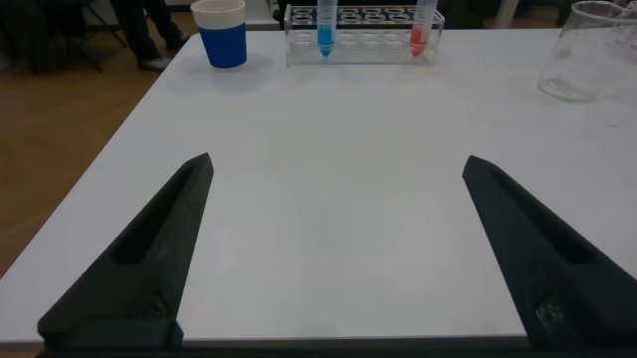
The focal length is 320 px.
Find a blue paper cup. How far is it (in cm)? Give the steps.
Pixel: (220, 14)
Edge pixels: (201, 34), (245, 32)
Size in the image = √((245 − 201)² + (34 − 32)²) = 44 px
Physical size ≈ 6.2 cm
Distance from the camera = focal length × physical size ÷ size in the image = 320 × 6.2 ÷ 44 = 45.1 cm
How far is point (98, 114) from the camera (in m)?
1.753
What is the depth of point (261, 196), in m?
0.309
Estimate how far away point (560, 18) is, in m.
2.663
